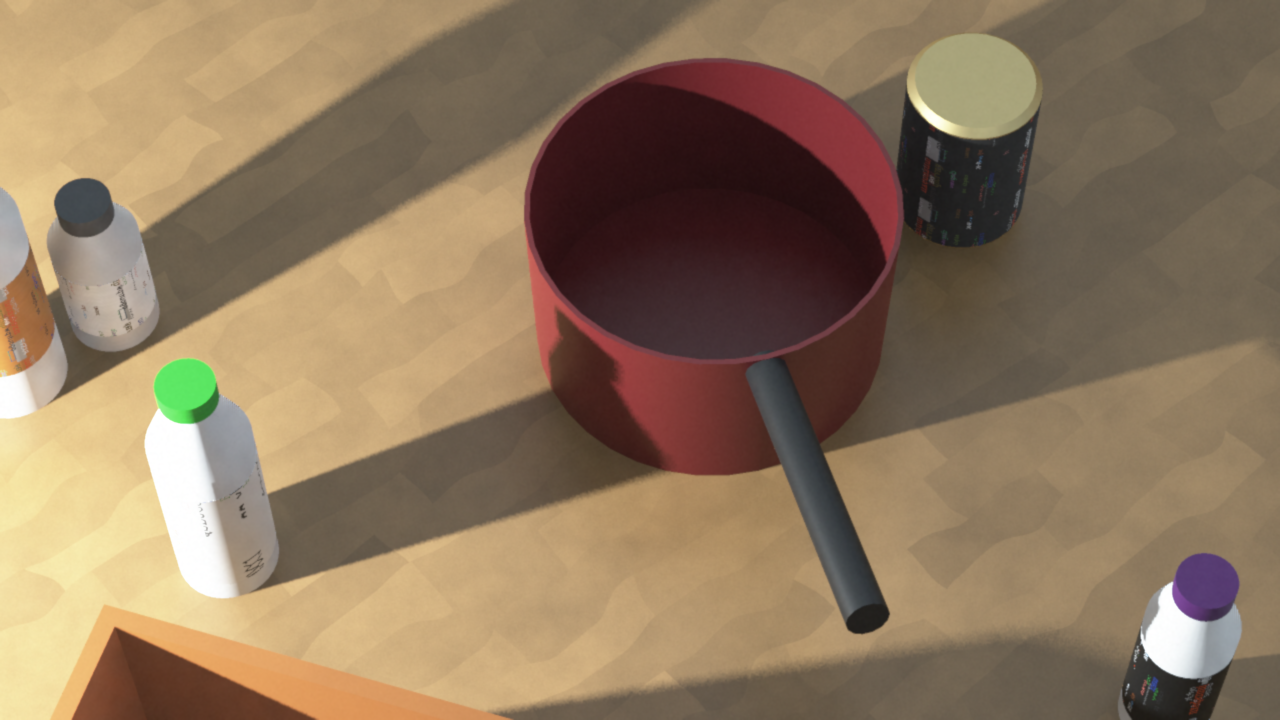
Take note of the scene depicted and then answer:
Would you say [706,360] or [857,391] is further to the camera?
[857,391]

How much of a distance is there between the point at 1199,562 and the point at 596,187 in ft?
1.404

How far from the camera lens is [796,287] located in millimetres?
1588

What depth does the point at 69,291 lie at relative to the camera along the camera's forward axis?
5.019 feet

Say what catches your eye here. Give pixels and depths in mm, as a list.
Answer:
- can [967, 138]: 1518 mm
- pot [719, 267]: 1596 mm

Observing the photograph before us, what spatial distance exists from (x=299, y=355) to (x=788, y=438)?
319 mm

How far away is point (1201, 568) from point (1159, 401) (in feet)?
0.748

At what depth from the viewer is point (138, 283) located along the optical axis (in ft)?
5.046

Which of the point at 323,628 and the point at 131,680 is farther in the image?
the point at 323,628

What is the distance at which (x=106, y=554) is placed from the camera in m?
1.501

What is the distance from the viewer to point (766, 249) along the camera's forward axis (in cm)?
160.3

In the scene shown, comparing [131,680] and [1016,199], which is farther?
[1016,199]

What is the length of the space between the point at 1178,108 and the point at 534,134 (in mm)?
380

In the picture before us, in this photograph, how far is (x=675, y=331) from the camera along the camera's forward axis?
5.158 ft

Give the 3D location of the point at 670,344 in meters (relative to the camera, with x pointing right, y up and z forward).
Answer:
(0.017, 0.009, 1.567)

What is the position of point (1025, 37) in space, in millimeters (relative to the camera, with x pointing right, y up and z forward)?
(232, 194, 1692)

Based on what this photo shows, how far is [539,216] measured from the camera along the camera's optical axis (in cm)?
152.6

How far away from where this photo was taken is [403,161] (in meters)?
1.643
